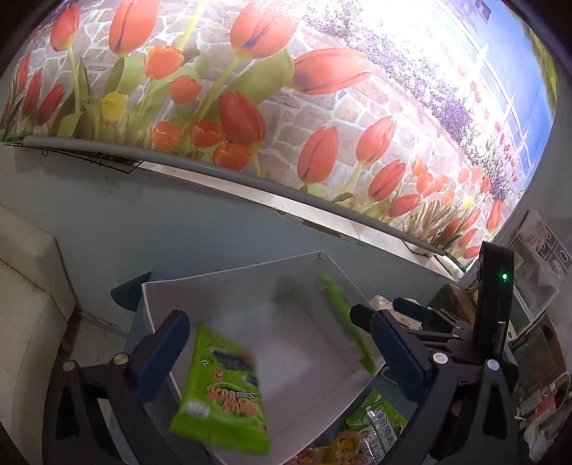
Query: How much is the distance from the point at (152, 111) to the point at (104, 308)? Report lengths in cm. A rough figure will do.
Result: Looks like 68 centimeters.
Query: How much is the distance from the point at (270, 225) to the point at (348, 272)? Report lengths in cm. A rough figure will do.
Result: Looks like 23 centimeters.
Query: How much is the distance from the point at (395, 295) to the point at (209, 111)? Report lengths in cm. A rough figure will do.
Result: Looks like 67 centimeters.
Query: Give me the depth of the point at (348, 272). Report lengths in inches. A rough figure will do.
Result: Its depth is about 20 inches.
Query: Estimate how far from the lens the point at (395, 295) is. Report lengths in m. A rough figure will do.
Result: The depth is 0.61 meters.
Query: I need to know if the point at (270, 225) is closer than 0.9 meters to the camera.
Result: yes
